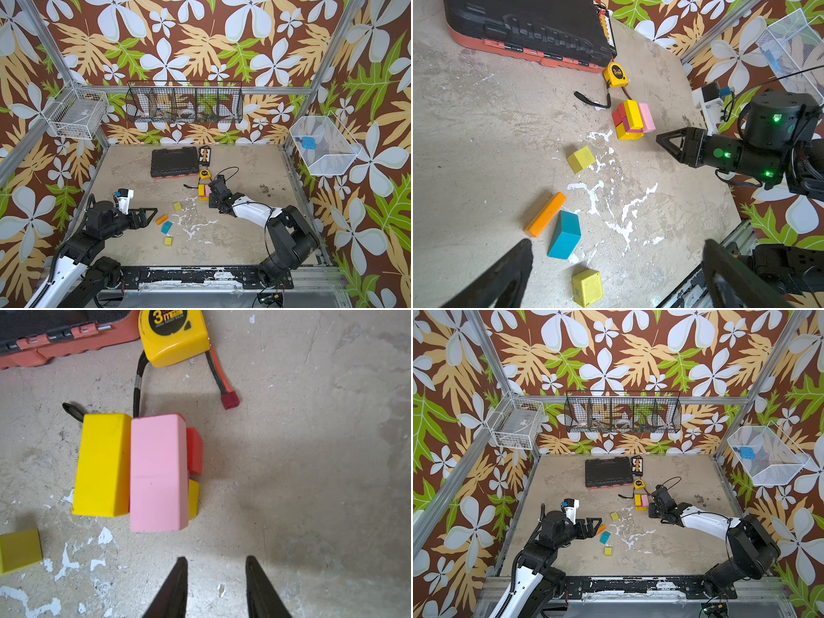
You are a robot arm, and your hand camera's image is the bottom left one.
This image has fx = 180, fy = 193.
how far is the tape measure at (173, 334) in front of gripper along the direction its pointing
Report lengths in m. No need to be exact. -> 0.12 m
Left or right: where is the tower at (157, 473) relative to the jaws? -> left
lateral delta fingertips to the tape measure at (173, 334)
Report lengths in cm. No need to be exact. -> left 3 cm
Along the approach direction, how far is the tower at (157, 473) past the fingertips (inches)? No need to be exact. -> 1 in
